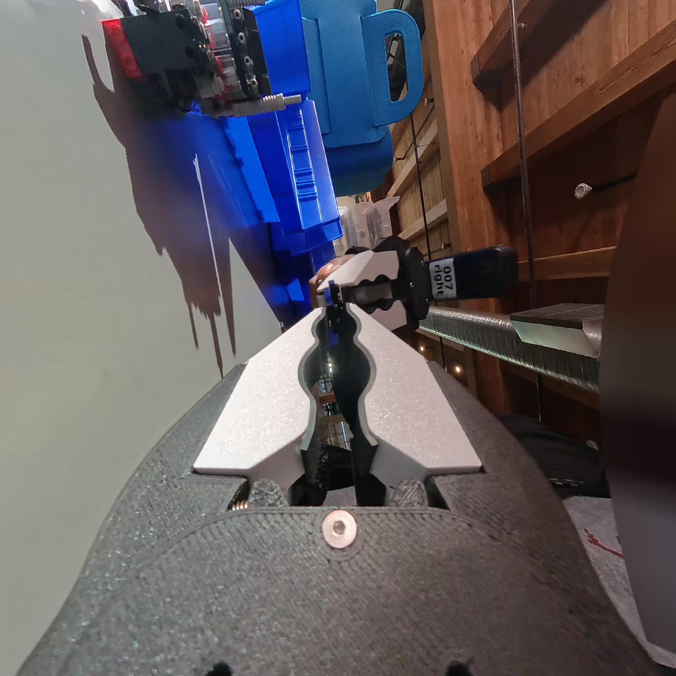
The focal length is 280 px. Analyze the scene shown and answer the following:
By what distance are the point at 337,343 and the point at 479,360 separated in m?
4.265

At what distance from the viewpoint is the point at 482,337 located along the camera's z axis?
3.142 m

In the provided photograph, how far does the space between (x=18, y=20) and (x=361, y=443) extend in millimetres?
139

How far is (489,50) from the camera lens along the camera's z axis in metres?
3.063

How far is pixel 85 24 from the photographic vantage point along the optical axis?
97 mm

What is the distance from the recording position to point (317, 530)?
0.050 m

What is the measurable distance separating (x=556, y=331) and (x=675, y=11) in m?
2.139

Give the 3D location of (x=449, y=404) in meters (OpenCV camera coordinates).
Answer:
(0.032, 0.019, 0.080)

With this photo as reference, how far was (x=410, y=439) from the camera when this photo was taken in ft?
0.231

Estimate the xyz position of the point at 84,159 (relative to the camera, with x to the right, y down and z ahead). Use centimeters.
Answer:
(-7.6, -5.4, 8.5)

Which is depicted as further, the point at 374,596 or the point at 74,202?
the point at 74,202

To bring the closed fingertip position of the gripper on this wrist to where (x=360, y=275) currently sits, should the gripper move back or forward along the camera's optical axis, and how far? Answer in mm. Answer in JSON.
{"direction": "forward", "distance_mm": 55}

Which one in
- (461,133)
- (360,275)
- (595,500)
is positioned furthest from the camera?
(461,133)

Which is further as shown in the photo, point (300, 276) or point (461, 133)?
point (461, 133)

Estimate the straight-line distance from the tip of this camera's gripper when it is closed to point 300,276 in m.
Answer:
0.301

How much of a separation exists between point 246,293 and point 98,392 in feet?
0.556

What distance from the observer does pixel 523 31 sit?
281.1 centimetres

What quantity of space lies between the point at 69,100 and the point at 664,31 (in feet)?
10.108

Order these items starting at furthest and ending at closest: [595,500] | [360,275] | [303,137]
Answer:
[303,137] > [595,500] > [360,275]

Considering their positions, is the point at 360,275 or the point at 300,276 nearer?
the point at 360,275

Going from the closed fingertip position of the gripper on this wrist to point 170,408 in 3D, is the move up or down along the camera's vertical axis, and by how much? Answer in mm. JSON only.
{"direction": "down", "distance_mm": 42}

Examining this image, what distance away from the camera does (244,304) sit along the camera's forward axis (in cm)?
22.3

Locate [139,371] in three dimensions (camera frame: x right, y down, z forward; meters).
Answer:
(-0.064, 0.011, 0.091)

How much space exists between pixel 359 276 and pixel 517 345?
2877 millimetres

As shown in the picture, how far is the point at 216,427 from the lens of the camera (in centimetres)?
7.3

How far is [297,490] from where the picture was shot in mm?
277

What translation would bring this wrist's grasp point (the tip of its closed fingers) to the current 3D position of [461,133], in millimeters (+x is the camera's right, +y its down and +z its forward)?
(1543, -2537, 3385)
